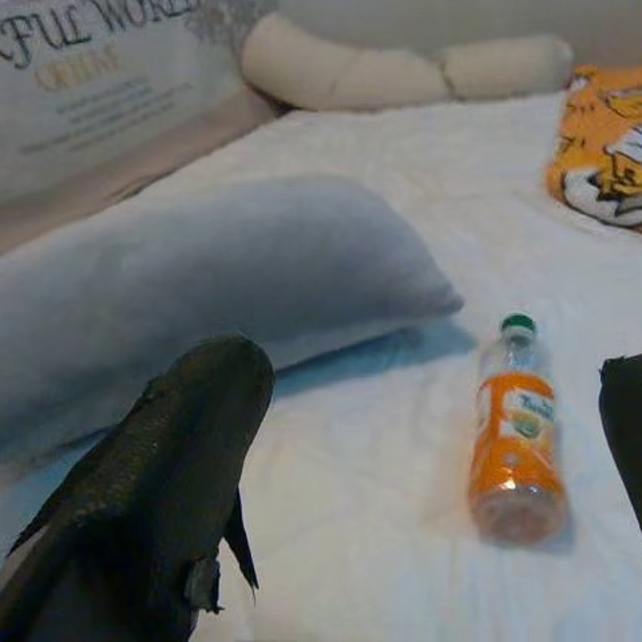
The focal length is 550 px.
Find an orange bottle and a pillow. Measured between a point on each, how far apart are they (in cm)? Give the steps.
Orange bottle: at (516, 435), depth ≈ 32.9 cm
Pillow: at (76, 94), depth ≈ 93.3 cm
Difference in the image plane ≈ 75.9 cm
Depth difference = 93.3 − 32.9 = 60.4 cm
Distance = √(difference in the image plane² + depth difference²) = √(75.9² + 60.4²) = 97.0 cm
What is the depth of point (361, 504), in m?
0.368
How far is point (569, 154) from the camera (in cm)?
78.7
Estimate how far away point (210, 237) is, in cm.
41.3
